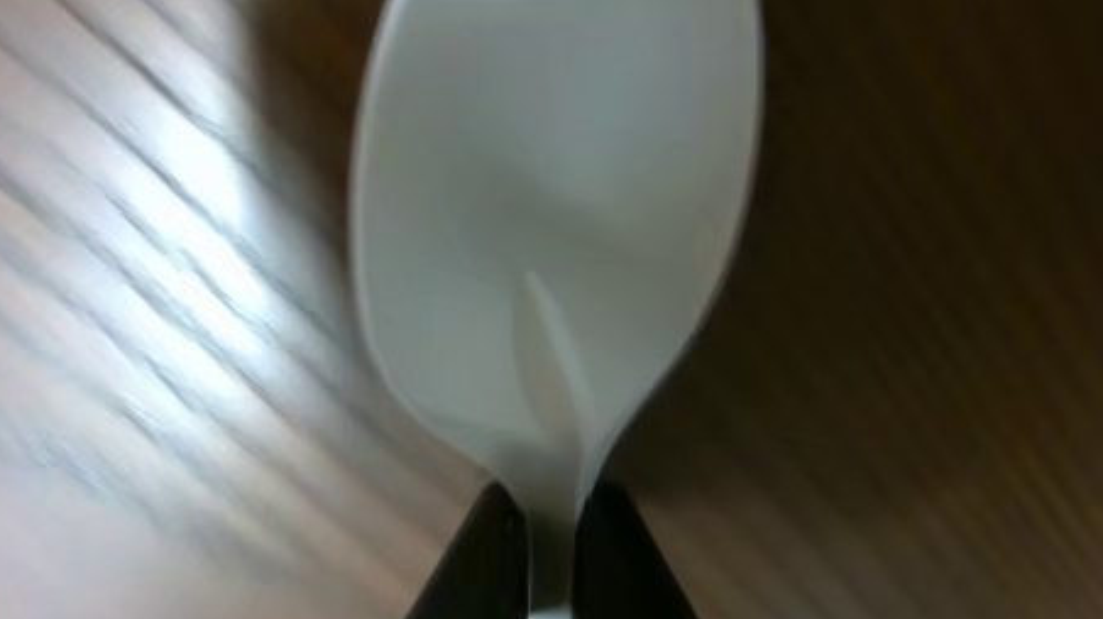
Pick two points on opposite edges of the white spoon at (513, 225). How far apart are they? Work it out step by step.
True size ~ 3.8 cm
Opposite edges: (353, 197), (724, 262)
Apparent size = sqrt((724 - 353)**2 + (262 - 197)**2) = 377 px
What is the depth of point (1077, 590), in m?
0.12
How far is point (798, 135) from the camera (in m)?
0.08
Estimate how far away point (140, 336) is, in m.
0.09
